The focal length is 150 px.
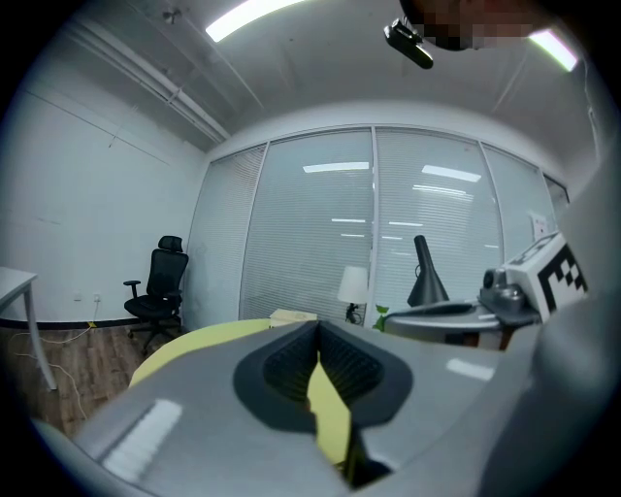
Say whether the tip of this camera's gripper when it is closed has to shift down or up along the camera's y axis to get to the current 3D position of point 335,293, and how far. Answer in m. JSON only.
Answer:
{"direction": "down", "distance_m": 0.274}

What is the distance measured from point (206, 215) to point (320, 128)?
1665mm

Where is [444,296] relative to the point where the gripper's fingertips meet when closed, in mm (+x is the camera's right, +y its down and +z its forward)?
(384, 94, 229)

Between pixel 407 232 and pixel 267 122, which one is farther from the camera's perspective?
pixel 267 122

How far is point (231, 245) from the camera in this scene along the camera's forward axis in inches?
53.25

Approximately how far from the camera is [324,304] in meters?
1.01

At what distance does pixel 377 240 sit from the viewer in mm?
968

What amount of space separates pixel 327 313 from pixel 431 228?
3.136 feet

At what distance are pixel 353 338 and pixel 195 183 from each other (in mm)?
2620

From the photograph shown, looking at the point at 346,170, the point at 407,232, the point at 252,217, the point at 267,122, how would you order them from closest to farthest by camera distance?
the point at 407,232
the point at 346,170
the point at 252,217
the point at 267,122

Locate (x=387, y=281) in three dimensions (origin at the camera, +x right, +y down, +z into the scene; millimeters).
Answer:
(497, 227, 912)

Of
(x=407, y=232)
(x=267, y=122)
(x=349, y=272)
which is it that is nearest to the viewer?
(x=349, y=272)

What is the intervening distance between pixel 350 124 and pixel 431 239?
1.26 metres

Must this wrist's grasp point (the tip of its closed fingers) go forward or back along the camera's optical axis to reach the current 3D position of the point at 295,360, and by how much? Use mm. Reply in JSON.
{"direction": "back", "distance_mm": 37}

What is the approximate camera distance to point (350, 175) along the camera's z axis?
1095mm

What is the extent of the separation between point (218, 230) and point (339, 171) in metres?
1.38

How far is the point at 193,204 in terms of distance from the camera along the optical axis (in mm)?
1711

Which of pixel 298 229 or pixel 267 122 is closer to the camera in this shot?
pixel 298 229

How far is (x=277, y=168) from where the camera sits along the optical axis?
132.5 centimetres

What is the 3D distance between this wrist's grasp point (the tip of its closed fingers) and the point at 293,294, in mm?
1037

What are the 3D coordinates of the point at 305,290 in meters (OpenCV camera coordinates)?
(-0.066, 0.325, 1.065)

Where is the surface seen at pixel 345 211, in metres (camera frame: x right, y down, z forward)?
(0.240, -0.273, 1.066)

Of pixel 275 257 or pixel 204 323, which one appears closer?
pixel 275 257

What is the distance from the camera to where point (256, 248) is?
124.8 centimetres

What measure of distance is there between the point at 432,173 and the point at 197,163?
2943 mm

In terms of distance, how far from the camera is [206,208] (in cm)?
160.0

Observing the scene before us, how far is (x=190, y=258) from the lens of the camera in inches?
61.98
